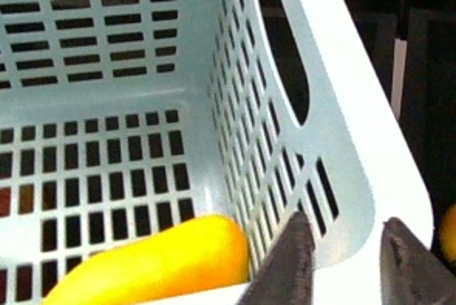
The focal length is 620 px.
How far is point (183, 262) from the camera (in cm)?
30.9
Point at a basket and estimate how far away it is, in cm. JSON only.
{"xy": [42, 82], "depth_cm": 41.1}
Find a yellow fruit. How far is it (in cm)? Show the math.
Location: (200, 254)
Endpoints: (59, 282), (246, 244)
Size in the image = √((246 − 59)² + (282 − 244)²) = 191 px
Real size ≈ 9.6 cm
Distance = focal length × real size / size in the image = 620 × 9.6 / 191 = 31.2 cm
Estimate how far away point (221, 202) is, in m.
0.381
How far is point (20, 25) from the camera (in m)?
0.381
